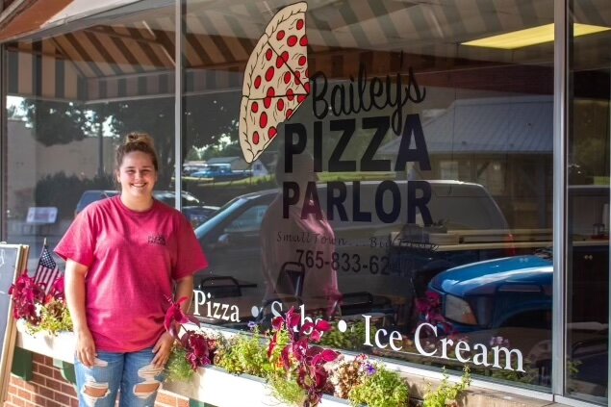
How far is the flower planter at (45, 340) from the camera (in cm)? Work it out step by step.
Opposite edges: (17, 335), (75, 348)
Real size ≈ 34.4 cm
Size in the image = √((75 − 17)² + (348 − 335)²) = 59 px
Focal length ≈ 890 px
Depth = focal length × real size / size in the image = 890 × 34.4 / 59 = 518.9 cm
